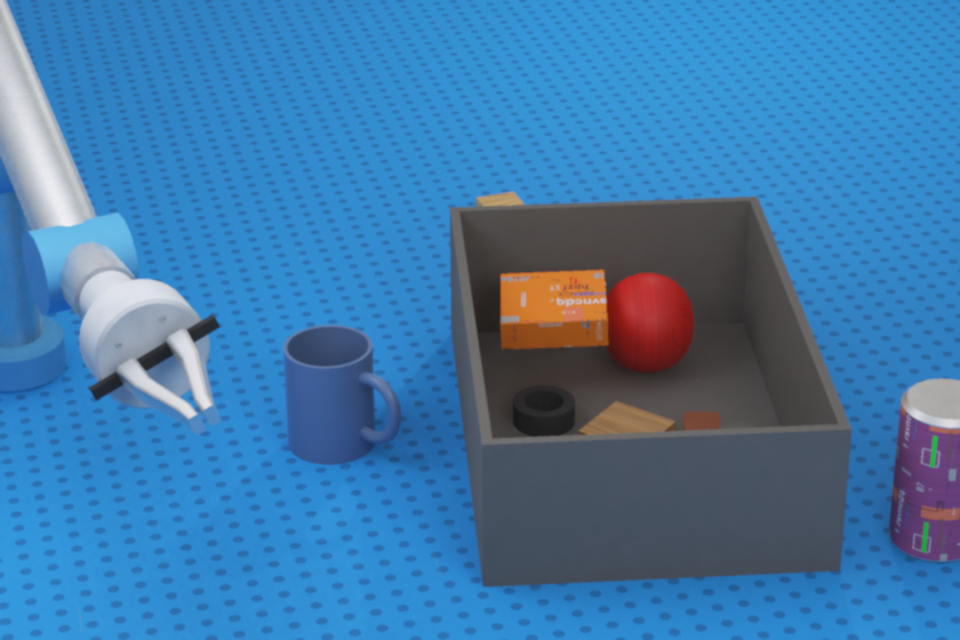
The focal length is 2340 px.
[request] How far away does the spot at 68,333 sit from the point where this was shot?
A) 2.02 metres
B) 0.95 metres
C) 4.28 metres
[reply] A
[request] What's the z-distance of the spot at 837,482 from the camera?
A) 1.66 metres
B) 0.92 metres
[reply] A
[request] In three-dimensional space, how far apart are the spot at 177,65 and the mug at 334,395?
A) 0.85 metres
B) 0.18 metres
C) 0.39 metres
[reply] A
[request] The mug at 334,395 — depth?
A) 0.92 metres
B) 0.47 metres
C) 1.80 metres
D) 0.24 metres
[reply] C
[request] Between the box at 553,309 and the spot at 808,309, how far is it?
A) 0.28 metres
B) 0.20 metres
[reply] A
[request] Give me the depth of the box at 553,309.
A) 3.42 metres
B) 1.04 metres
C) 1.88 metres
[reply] C
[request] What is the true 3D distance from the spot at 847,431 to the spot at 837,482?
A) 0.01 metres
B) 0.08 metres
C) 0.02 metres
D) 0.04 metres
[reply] D
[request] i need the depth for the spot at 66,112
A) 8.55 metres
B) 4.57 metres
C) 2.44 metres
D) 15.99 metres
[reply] C
